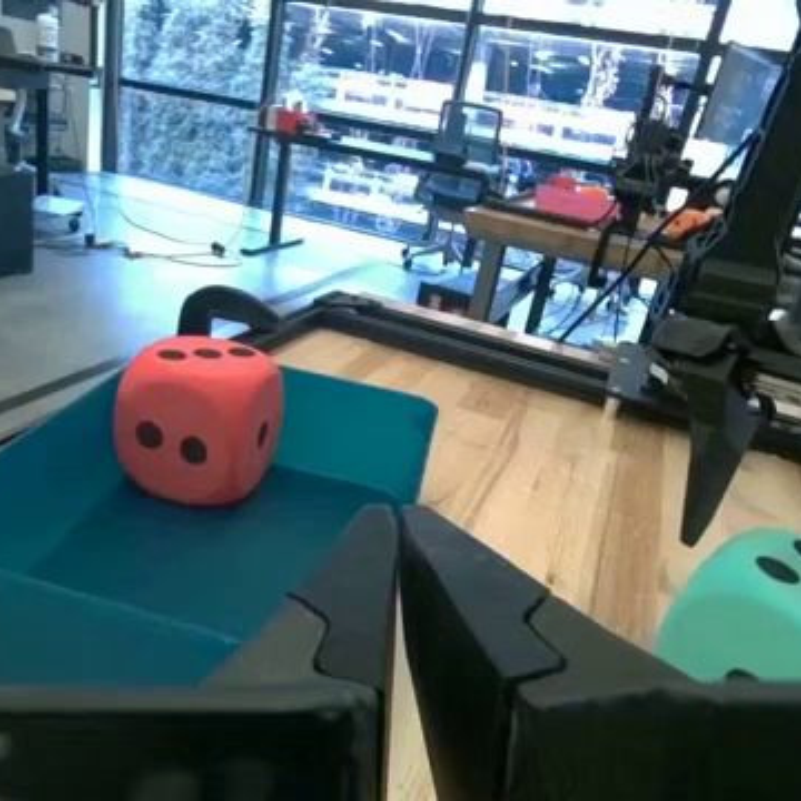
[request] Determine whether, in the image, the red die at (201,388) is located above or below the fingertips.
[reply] above
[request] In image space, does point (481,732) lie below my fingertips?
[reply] yes
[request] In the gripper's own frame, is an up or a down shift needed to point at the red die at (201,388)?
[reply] down
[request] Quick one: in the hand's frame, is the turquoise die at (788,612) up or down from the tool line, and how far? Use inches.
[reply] down by 4 inches
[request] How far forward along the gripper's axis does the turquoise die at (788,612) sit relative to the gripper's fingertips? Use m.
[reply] 0.14 metres
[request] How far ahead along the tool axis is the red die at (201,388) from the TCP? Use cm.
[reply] 28 centimetres
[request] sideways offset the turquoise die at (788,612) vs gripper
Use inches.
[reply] right by 6 inches
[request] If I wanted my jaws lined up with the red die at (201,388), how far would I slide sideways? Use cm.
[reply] left by 8 centimetres
